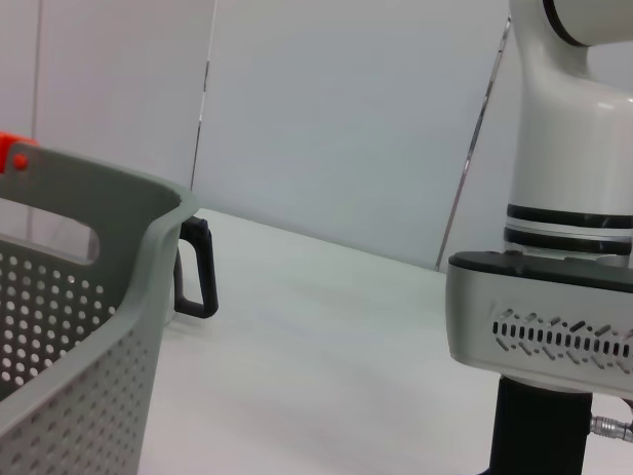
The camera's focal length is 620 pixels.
| shallower of the surface at x=229, y=301 and the surface at x=25, y=270 | The surface at x=25, y=270 |
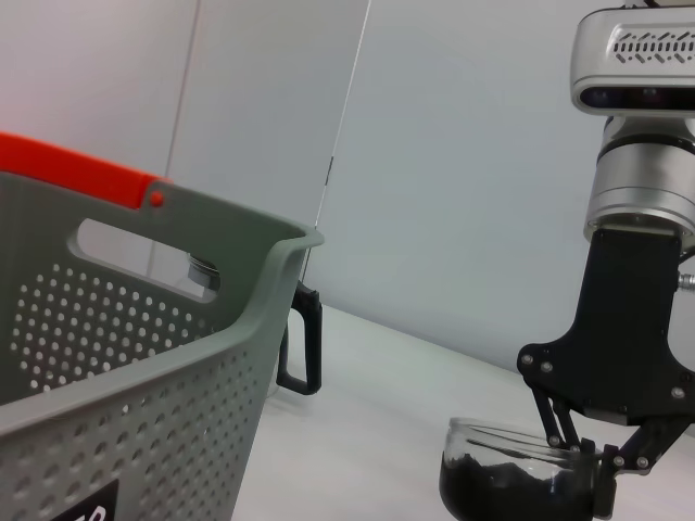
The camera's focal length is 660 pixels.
| shallower of the surface at x=457, y=407 and the surface at x=139, y=35 | The surface at x=139, y=35 |
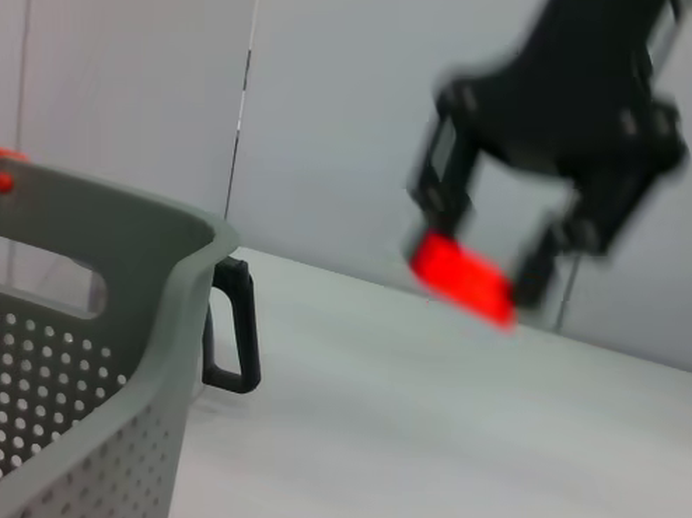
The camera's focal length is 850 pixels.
| shallower of the surface at x=425, y=382 and the surface at x=485, y=240 | The surface at x=425, y=382 |
